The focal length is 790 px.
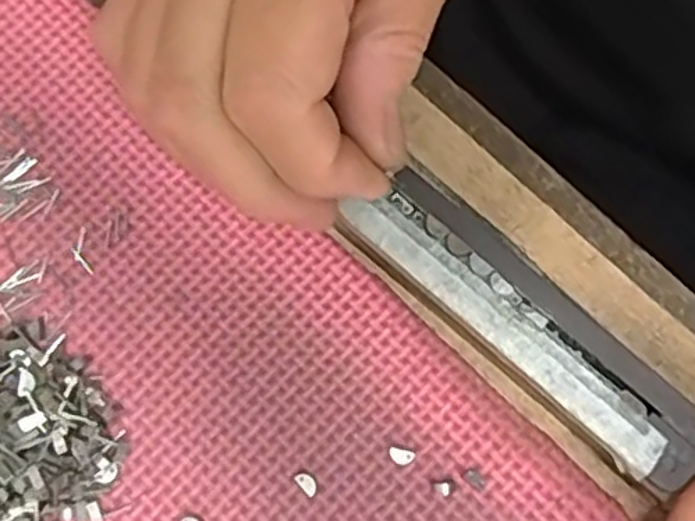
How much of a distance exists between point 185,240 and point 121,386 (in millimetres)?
43

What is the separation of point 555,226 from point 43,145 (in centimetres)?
14.8

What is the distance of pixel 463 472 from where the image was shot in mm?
205

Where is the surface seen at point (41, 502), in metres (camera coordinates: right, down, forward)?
(-0.078, 0.062, 0.206)

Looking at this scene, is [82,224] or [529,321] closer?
[529,321]

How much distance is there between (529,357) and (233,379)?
7.9 centimetres

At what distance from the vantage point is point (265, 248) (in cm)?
22.1

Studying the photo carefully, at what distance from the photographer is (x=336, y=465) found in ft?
0.683

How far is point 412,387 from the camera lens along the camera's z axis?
21.1cm

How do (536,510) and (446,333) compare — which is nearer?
(536,510)

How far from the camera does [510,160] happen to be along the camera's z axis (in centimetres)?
23.5

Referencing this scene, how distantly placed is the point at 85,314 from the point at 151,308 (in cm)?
1.8

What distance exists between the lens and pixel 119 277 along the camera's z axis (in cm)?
22.2

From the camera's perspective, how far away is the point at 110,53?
0.641 feet

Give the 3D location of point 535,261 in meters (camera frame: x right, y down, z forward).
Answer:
(0.055, 0.000, 0.229)

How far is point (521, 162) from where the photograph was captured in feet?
0.769

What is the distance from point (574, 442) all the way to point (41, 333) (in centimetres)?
14.9

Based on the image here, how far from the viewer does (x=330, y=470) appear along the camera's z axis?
20.8cm

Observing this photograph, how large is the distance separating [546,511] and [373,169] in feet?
0.325

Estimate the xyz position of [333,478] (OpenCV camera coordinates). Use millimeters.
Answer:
(-4, 57, 207)
